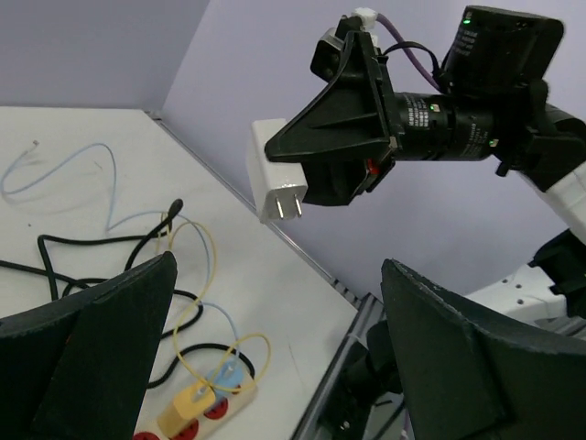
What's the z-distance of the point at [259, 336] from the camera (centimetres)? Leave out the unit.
55.8

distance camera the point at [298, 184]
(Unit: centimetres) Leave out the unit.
23.4

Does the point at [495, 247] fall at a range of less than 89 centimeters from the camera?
Yep.

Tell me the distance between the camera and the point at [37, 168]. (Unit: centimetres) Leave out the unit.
54.9

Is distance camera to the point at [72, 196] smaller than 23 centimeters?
Nope.

